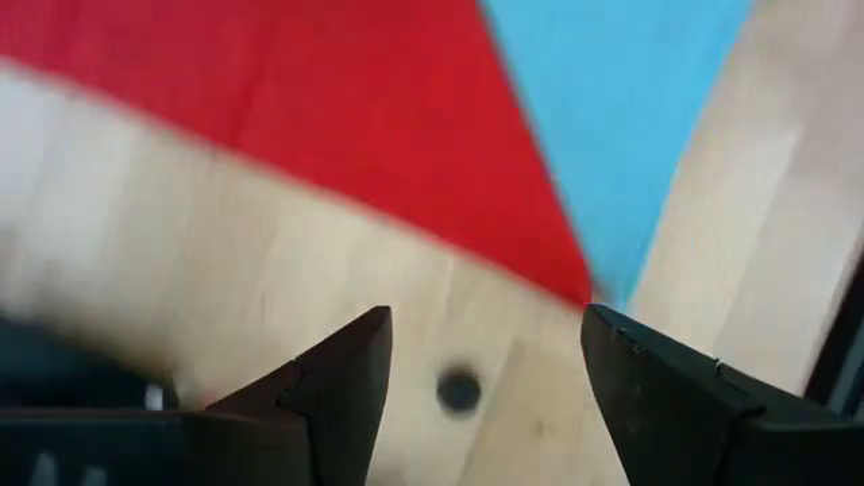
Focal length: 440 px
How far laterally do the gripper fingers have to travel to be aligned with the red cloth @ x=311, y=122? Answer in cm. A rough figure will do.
Left: 8 cm

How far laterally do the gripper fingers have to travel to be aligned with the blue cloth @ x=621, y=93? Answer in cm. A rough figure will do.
Right: 8 cm

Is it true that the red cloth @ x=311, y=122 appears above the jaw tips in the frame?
Yes

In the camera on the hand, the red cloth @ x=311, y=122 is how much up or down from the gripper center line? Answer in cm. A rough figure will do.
Up: 4 cm

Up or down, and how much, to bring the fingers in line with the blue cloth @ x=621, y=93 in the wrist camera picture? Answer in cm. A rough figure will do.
Up: 5 cm

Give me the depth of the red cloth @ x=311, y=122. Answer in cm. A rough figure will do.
23 cm

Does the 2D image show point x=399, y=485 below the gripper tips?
Yes

